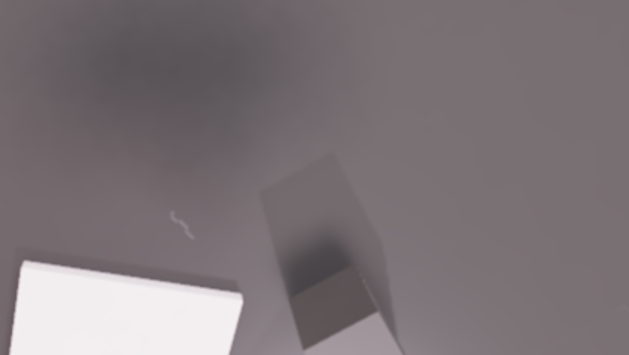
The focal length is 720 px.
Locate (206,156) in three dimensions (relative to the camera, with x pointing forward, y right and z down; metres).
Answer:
(0.171, -0.026, -0.005)

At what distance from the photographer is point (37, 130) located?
0.161 m

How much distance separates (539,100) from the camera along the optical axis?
18.2 cm

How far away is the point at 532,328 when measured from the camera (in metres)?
0.208

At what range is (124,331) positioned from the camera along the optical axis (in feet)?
0.592

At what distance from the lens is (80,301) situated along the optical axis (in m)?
0.175

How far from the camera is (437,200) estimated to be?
18.7 centimetres

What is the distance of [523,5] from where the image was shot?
17.2cm

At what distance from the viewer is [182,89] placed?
0.164 m
